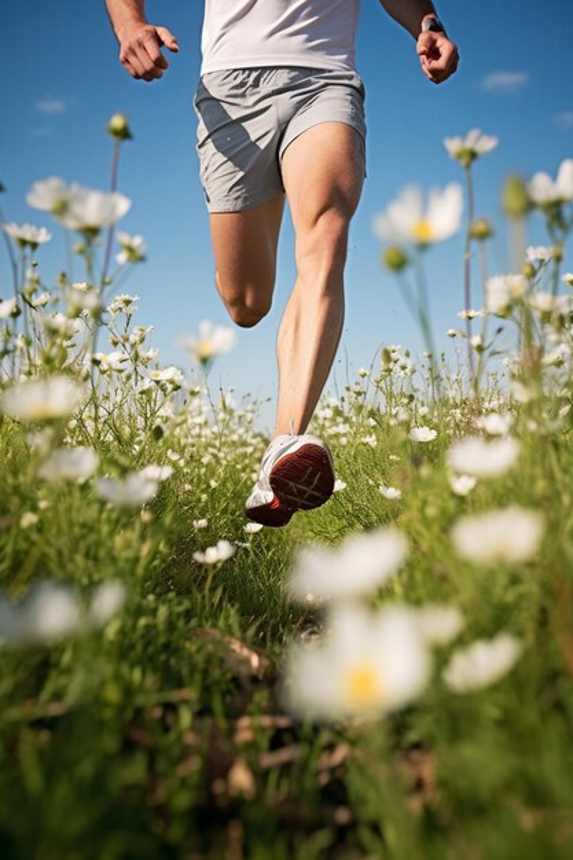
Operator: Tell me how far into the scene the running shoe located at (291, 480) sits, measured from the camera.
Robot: 2.2 m
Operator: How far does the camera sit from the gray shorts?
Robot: 2.5 m
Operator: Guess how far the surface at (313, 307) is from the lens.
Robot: 2.3 m
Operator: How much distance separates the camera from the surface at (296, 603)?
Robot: 2.2 m
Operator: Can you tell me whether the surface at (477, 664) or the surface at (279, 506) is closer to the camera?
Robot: The surface at (477, 664)
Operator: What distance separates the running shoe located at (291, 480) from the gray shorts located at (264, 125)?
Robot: 0.8 m
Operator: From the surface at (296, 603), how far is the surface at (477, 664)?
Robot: 0.9 m
